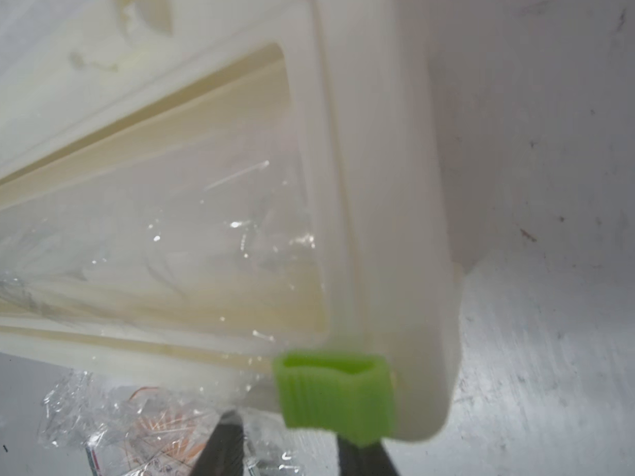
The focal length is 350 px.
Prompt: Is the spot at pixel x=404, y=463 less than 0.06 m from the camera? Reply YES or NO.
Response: NO.

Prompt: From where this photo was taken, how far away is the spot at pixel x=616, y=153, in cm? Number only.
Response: 11.6

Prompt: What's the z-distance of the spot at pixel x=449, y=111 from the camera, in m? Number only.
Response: 0.127

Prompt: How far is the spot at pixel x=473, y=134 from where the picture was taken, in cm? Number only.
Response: 12.6

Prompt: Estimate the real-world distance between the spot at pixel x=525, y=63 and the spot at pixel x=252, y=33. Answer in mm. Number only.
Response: 92

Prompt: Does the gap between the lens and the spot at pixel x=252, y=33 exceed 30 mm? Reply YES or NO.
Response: YES.

